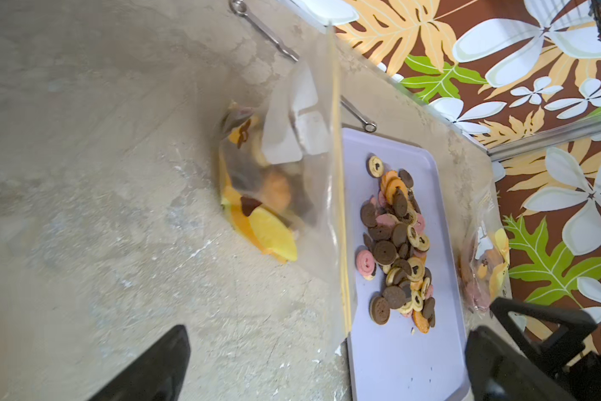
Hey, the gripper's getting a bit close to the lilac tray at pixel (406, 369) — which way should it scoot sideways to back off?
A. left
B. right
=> A.
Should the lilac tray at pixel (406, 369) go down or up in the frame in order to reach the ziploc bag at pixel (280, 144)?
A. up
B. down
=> A.
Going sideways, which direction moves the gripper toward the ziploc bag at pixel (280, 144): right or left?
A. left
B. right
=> A.
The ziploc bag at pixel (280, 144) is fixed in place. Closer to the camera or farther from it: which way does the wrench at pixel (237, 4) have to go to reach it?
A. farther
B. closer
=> B.
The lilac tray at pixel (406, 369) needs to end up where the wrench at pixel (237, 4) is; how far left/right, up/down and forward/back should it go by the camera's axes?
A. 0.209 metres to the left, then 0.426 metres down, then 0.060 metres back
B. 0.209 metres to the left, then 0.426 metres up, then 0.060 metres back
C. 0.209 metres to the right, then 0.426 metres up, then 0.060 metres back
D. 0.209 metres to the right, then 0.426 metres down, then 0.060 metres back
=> B.
